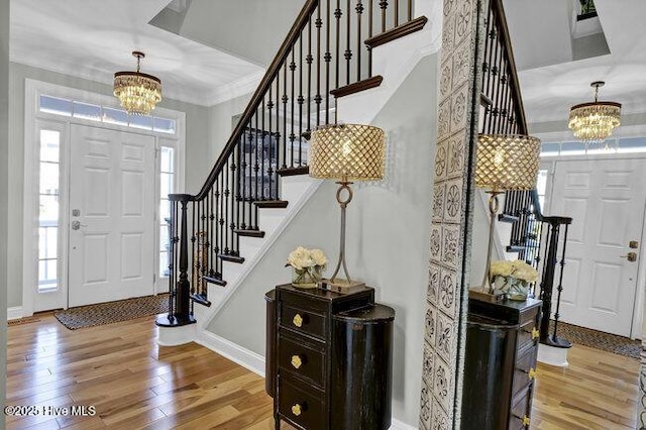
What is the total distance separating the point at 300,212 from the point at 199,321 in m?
1.61

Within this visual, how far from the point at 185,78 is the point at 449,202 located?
12.9ft

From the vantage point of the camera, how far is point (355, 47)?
12.4 ft

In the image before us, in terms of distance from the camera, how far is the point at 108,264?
4223 millimetres

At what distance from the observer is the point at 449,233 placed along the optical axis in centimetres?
117

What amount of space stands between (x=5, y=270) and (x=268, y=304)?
3.77 ft

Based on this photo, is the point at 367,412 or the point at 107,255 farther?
the point at 107,255

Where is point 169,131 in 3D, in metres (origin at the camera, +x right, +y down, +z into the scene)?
(-2.01, -1.09, 4.64)

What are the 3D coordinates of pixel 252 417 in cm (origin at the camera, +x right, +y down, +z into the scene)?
(-41, 118, 208)

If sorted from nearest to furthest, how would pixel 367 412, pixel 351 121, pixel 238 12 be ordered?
pixel 367 412 < pixel 351 121 < pixel 238 12

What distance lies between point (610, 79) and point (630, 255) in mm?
349

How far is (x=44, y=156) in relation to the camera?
12.2 ft

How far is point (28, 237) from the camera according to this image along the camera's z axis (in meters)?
3.62

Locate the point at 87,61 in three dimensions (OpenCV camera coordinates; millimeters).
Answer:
(-2441, -1594, 3684)

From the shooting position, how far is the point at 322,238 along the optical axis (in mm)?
2172

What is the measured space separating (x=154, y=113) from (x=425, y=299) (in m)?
4.14

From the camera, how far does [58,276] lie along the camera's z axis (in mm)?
3881

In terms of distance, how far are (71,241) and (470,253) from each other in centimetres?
433

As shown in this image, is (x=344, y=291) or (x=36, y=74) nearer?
(x=344, y=291)

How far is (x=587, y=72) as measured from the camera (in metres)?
0.75

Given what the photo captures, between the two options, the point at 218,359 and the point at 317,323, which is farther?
the point at 218,359

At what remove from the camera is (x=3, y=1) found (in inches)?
47.6

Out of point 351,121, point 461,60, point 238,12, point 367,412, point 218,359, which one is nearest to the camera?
point 461,60
